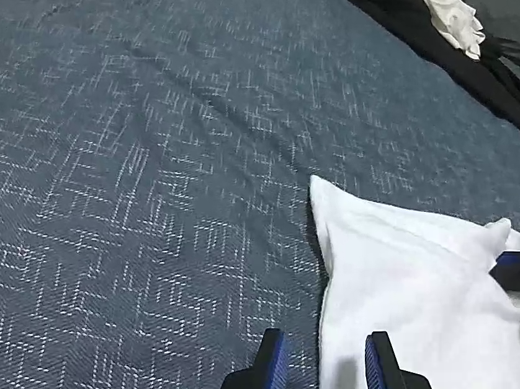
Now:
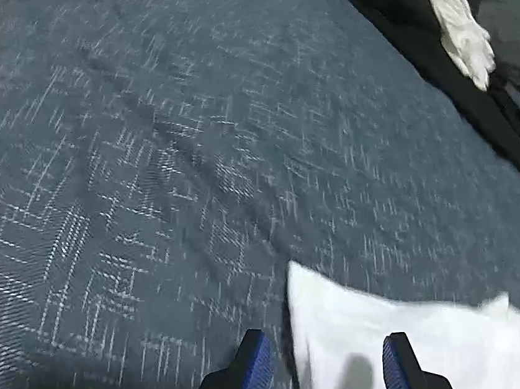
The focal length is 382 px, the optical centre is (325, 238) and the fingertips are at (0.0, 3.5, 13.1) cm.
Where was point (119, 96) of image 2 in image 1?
[160, 73]
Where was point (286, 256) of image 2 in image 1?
[306, 173]
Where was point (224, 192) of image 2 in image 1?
[252, 131]
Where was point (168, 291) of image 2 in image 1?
[214, 192]
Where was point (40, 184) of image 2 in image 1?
[107, 128]
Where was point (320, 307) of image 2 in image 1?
[336, 206]
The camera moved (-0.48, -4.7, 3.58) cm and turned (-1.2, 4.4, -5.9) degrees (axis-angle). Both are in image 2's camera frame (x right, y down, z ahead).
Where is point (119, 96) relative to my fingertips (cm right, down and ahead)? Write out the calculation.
Match in image 1: (160, 73)
Lens distortion: too large to triangulate
Depth ≈ 15.1 cm
Right of the camera ≈ -9.6 cm
Down from the camera ≈ -6.7 cm
From the fingertips = (right, down, depth) - fingertips = (-9.6, -6.7, 15.1) - (0.0, 3.5, 13.1) = (-9.6, -10.2, 2.0) cm
Between the fingers? no
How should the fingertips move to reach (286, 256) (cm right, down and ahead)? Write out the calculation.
Match in image 1: (306, 173)
Lens distortion: small
Corrected for the turn = (306, 173) rotated by (1.2, -4.4, 5.9) degrees = (284, 161)
Disparity in y = 161 - 256 = -95 px
Pixels from centre = 161 - 238 = -77 px
Depth = (focal length × move down - pixels from centre × move ahead) / disparity = (382 × (-4.7) - (-77) × 3.58) / (-95) = (-1795.4 - (-275.66)) / (-95) = -1519.74 / (-95) = 16.0 cm
Right of the camera = (x - centre x) × depth / focal length = (286 - 325) × 16.0 / 382 = -1.6 cm
Down from the camera = (y - centre y) × depth / focal length = (256 - 238) × 16.0 / 382 = 0.8 cm
From the fingertips = (right, down, depth) - fingertips = (-1.6, 0.8, 16.0) - (0.0, 3.5, 13.1) = (-1.6, -2.7, 2.9) cm
Between the fingers? no
